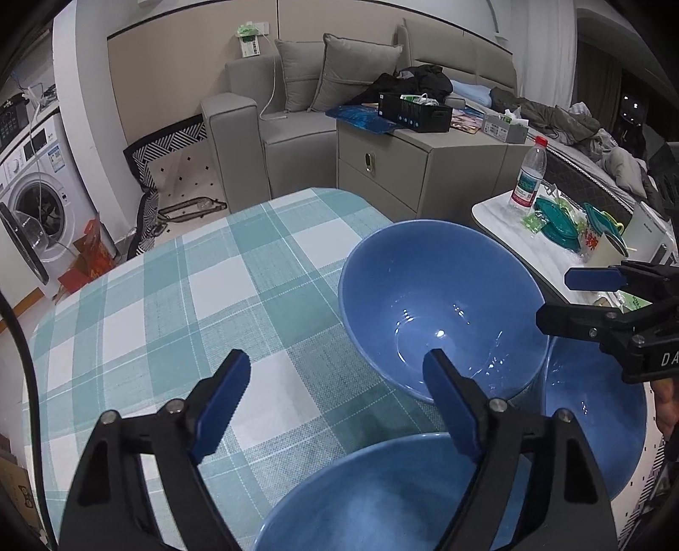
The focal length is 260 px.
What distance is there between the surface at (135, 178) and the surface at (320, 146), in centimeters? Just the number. 117.1
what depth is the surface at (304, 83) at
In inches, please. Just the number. 42.2
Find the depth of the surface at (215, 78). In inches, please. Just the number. 41.0
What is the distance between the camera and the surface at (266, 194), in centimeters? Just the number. 102.2
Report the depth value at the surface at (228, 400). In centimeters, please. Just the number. 8.4
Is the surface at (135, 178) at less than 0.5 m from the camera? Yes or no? no
